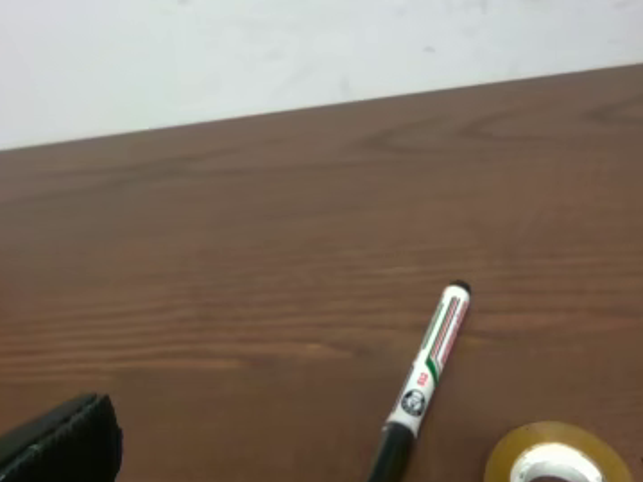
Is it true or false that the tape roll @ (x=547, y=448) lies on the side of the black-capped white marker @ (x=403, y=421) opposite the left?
True
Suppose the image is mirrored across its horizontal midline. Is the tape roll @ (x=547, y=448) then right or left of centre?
Right
